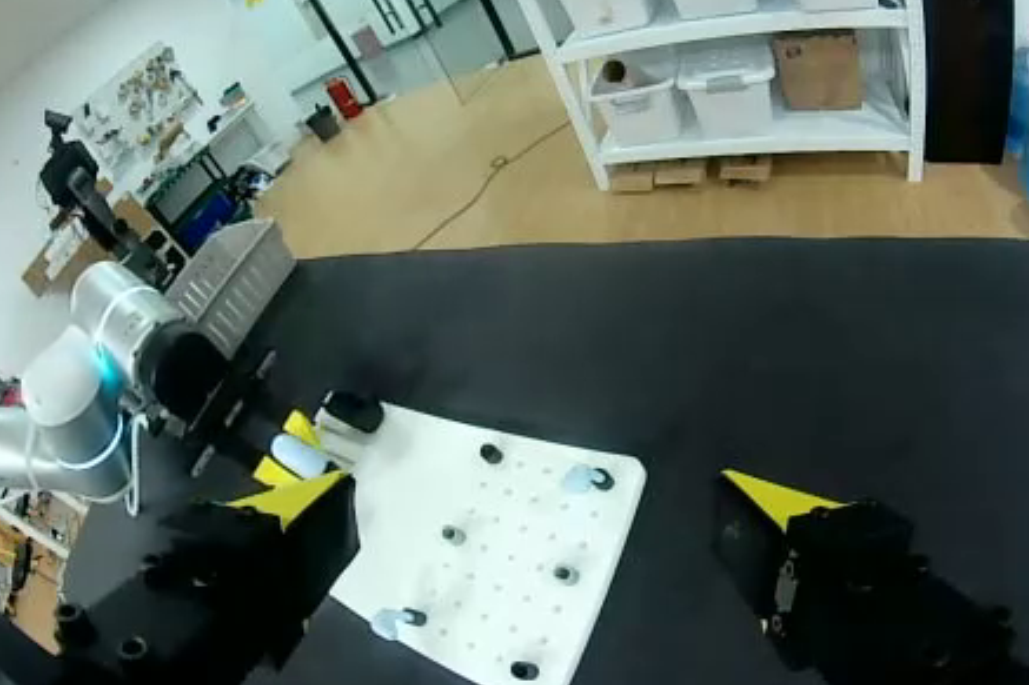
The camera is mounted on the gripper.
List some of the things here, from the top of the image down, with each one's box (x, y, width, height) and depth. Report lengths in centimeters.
1. brown cardboard box: [772, 31, 92, 80], 130.9 cm
2. white storage bin: [678, 40, 97, 99], 133.1 cm
3. white storage bin: [589, 64, 94, 82], 153.2 cm
4. white metal shelf: [600, 99, 311, 66], 128.9 cm
5. gray plastic basket: [167, 219, 127, 139], 56.5 cm

